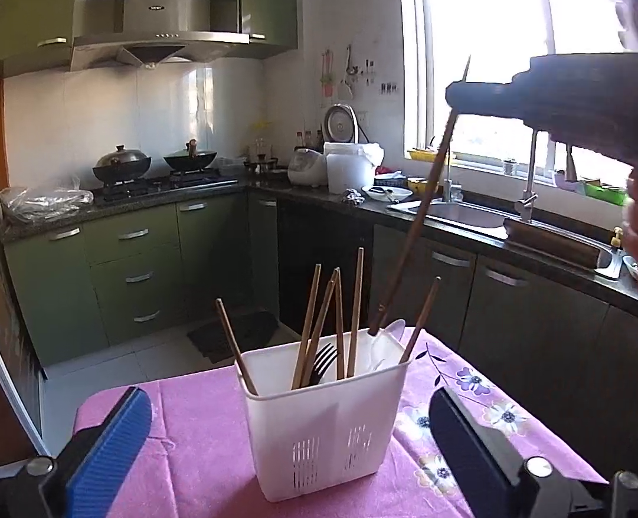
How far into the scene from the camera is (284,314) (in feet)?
6.234

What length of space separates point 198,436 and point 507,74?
1.744 meters

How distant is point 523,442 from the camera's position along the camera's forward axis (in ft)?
1.223

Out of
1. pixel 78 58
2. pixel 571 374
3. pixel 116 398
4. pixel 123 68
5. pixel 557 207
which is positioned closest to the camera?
pixel 116 398

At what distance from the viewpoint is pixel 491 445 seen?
77mm

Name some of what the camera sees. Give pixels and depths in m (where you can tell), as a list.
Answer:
- white slotted utensil holder (325, 426): 0.283 m
- dark wooden chopstick (416, 227)
- white spoon (393, 330)
- black fork (323, 360): 0.318 m
- sink (469, 214): 1.350 m

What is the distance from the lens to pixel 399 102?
1698mm

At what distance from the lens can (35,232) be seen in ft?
4.103

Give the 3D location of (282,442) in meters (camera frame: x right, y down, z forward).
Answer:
(-0.029, 0.152, 0.273)

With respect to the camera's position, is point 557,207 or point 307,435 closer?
point 307,435

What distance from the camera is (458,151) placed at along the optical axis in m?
1.626

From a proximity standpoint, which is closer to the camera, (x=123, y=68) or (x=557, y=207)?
(x=557, y=207)

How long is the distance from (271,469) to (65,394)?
64.36 inches

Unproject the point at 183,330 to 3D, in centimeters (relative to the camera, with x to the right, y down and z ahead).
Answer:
(-75.9, 39.3, 191.7)

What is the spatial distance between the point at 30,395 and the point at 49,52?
5.304 feet

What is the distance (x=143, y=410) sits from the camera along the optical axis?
3.91 inches

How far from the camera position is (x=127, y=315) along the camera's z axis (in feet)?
5.418

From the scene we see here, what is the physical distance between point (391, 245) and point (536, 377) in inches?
24.96
